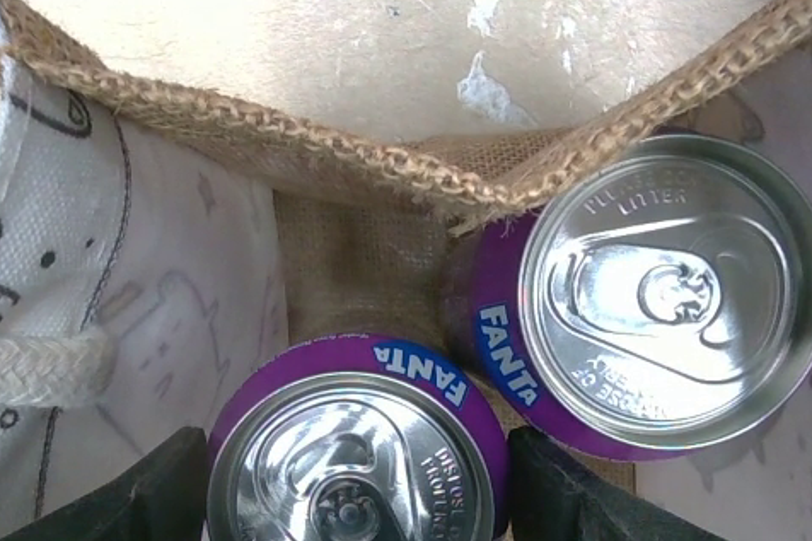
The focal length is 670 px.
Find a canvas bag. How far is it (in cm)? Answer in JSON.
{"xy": [355, 279], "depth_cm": 23.2}
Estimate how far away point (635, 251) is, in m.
0.114
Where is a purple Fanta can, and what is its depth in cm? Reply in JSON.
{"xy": [359, 521], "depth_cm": 12.3}
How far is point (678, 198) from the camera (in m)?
0.111
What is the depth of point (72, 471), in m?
0.114
